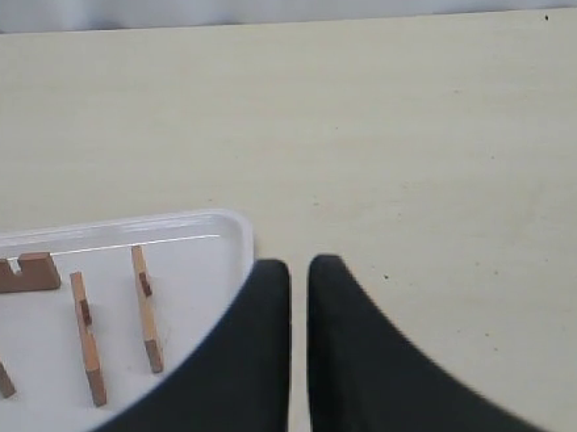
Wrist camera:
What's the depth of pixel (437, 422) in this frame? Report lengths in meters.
About 0.066 m.
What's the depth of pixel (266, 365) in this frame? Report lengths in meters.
About 0.080 m.
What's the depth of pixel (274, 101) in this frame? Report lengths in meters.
About 0.546 m.
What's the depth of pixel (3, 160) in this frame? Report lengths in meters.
About 0.510 m.
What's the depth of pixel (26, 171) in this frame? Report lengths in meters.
About 0.495 m.
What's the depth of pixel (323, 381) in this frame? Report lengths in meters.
About 0.092 m.
